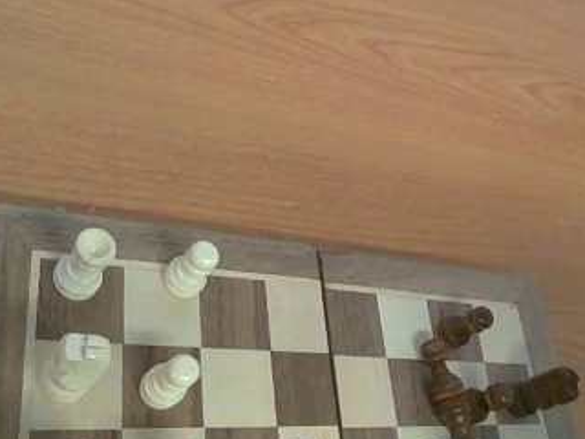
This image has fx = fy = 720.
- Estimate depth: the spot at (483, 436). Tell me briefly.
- It's about 32.4 cm away.
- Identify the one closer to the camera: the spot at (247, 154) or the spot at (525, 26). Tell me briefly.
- Looks like the spot at (247, 154).
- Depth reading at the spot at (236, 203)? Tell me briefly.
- The depth is 34.9 cm.
